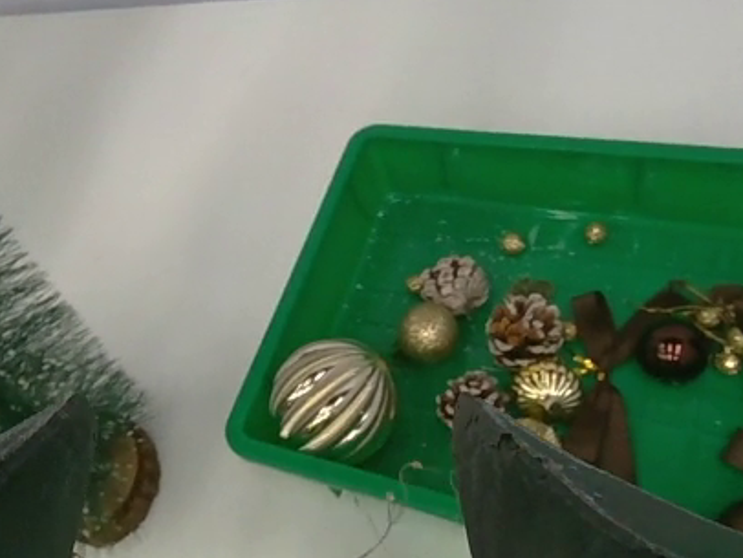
Operator: Was the camera aimed too far right to have the pine cone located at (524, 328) centred?
Robot: no
Operator: In a left-right mirrored copy of this photo, which side shows the pine cone, right or left?
Robot: left
